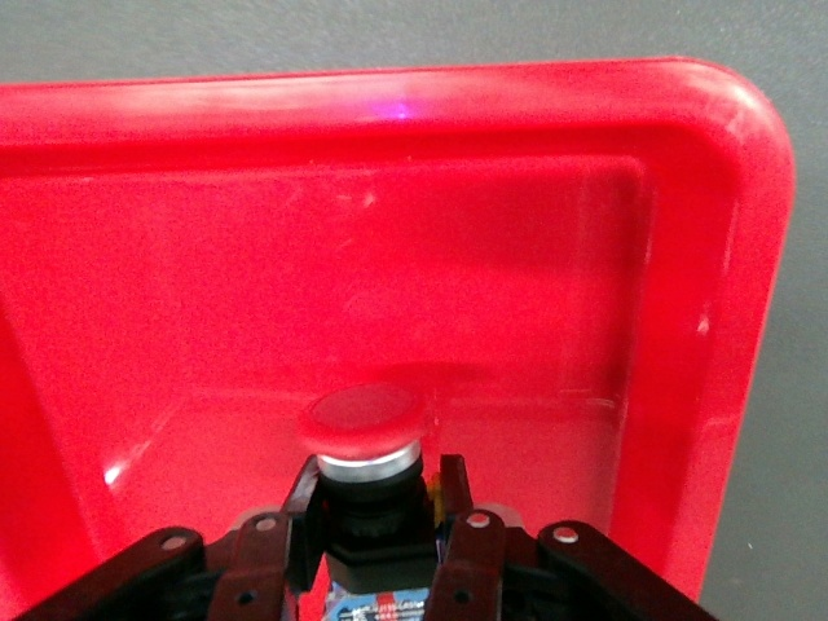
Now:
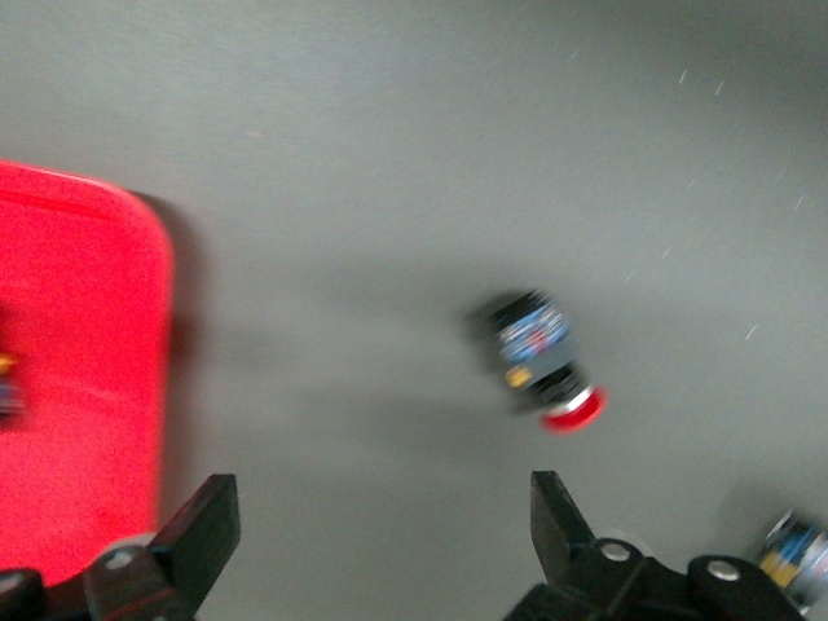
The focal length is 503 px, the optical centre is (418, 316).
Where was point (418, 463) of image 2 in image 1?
out of view
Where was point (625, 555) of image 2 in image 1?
on the gripper
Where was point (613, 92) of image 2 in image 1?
out of view
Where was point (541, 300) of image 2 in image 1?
out of view
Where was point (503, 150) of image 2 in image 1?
out of view
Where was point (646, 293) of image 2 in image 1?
out of view
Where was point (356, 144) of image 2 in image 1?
out of view
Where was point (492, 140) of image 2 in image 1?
out of view
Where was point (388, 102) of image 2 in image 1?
out of view
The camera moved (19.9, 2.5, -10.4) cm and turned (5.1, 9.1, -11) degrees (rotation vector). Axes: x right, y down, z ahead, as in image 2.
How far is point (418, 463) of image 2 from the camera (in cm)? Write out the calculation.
Same point in image 1: out of view, so can't triangulate
Depth: about 31.6 cm
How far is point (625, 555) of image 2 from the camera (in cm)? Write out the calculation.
Same point in image 1: it moves with the camera, so can't triangulate
Depth: about 10.2 cm
